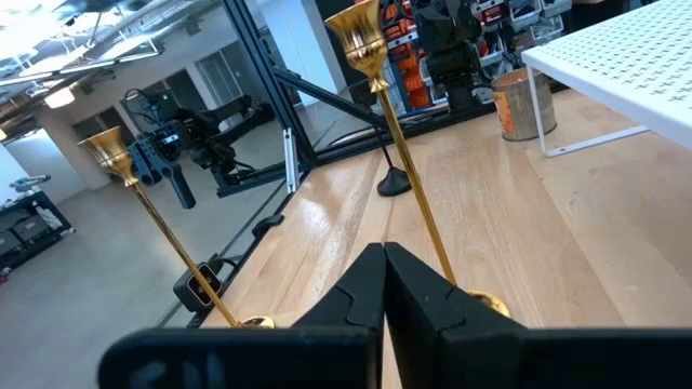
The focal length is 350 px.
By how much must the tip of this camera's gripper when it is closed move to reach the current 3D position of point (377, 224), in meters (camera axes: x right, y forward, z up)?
(0.031, 0.366, -0.021)

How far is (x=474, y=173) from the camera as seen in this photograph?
49.0 cm

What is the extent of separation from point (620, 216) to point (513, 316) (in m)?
0.147

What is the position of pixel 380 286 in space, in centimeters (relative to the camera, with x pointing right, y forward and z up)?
(0.7, 7.4, -2.0)

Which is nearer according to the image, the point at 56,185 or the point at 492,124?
the point at 492,124

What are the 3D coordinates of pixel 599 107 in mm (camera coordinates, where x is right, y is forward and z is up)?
(374, 512, 130)

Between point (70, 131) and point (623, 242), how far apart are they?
512.6 centimetres

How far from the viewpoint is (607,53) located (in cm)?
28.5

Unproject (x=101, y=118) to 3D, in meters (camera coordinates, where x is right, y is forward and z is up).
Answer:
(-2.964, 4.145, 0.926)

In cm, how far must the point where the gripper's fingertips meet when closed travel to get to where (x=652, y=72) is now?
23.3

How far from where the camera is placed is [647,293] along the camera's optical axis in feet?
0.792

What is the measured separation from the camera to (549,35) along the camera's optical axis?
1.912 m

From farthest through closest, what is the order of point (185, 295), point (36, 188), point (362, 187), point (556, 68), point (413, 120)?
point (36, 188) > point (413, 120) > point (362, 187) > point (185, 295) > point (556, 68)

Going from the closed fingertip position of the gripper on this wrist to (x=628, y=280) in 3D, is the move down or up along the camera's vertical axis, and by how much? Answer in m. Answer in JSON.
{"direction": "down", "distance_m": 0.045}

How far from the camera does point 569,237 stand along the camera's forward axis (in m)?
0.315

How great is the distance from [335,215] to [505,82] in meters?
0.334

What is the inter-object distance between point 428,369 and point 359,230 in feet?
1.370

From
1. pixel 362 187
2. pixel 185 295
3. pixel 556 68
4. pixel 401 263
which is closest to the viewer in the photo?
pixel 401 263

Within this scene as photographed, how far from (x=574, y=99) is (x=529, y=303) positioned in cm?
45.0

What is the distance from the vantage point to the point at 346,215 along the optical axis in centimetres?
53.6

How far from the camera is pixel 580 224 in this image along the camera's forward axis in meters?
0.324

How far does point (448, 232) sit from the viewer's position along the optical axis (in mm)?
394

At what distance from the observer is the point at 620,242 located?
0.288 m

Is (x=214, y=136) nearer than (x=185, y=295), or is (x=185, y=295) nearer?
(x=185, y=295)

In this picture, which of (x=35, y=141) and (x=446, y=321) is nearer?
(x=446, y=321)

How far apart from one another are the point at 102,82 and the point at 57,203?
149.8 cm

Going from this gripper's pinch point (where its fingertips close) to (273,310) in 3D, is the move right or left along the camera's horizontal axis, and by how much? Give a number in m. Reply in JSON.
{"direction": "left", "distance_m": 0.096}
